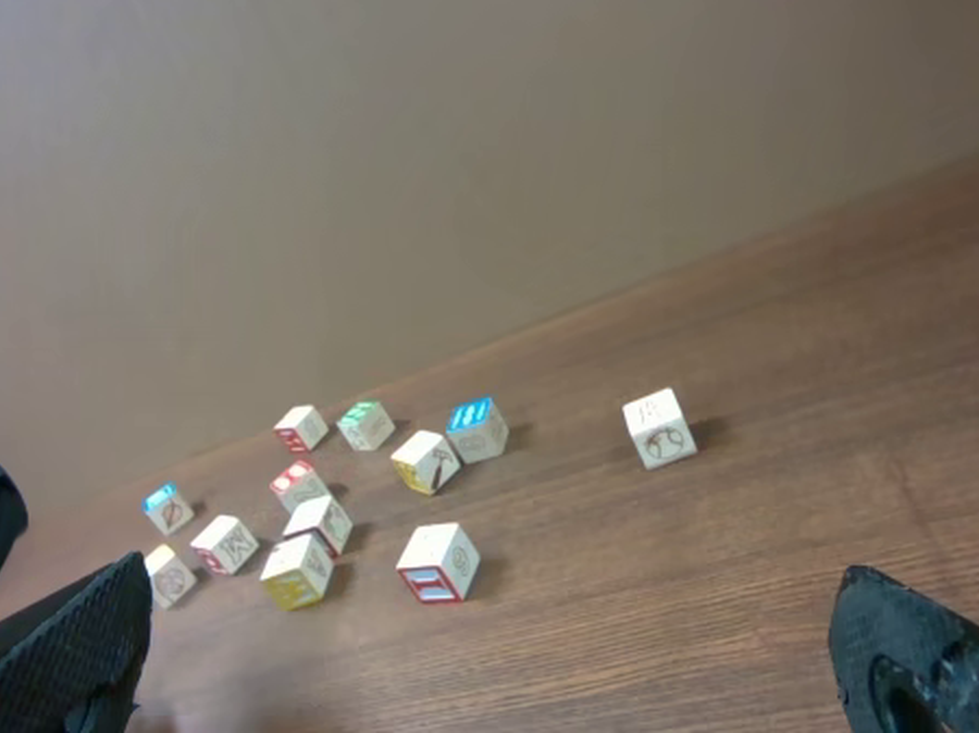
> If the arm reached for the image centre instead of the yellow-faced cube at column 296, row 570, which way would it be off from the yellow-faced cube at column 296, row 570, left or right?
right
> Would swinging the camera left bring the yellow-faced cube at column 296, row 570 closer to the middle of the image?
yes
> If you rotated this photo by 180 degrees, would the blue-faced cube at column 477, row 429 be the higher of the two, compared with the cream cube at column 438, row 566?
no
